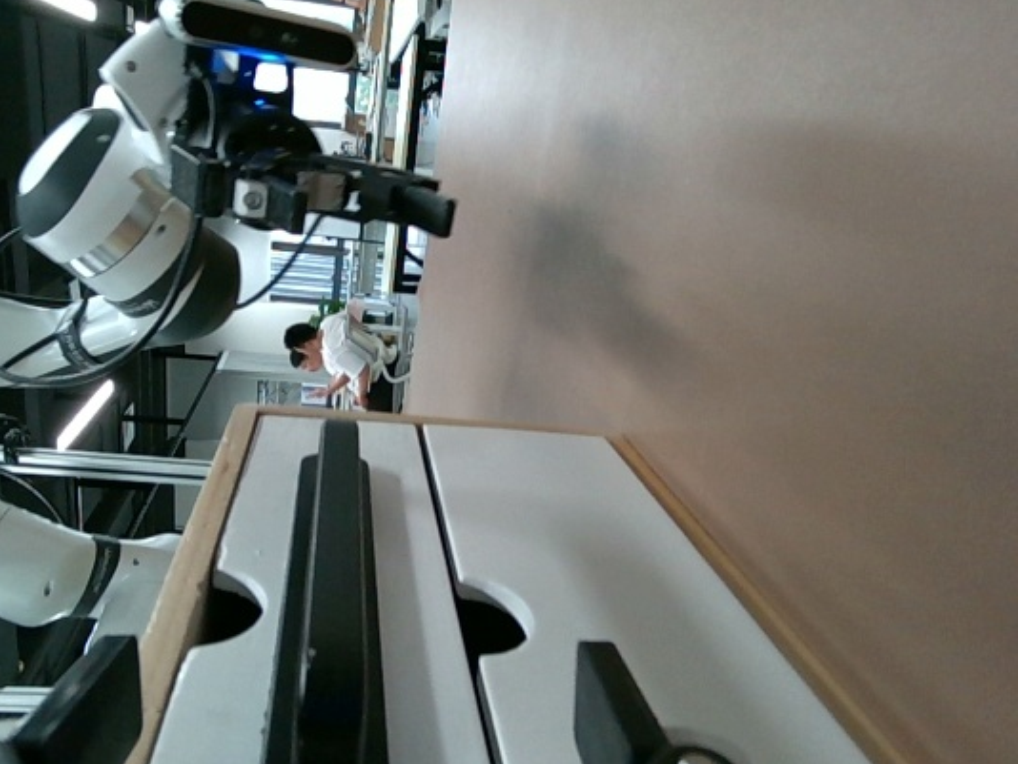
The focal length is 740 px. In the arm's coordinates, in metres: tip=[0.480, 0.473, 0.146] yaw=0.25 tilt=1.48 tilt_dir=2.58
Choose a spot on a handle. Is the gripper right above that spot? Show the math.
Handle: at (338, 650)
Where the gripper would land: (961, 671)
Offset right in the image ≈ 0.008 m, after correcting for the viewing angle (in raw pixels, the point is left of the landing spot)
Offset up in the image ≈ -0.002 m
Image right, in the arm's axes = (cos(yaw), sin(yaw)) = (cos(0.25), sin(0.25)) = (0.969, 0.247)
Image up, in the arm's axes = (-sin(yaw), cos(yaw)) = (-0.247, 0.969)
Move = offset right × image right + offset up × image up = 0.008 × (0.969, 0.247) + (-0.002) × (-0.247, 0.969) = (0.008, 0.000) m
Target = tip + move = (0.480, 0.473) + (0.008, 0.000) = (0.488, 0.473) m
Length of the move = √(0.008² + 0.000²) = 0.008 m
Lined up (within 0.02 m)? 0.008 < 0.02, so yes
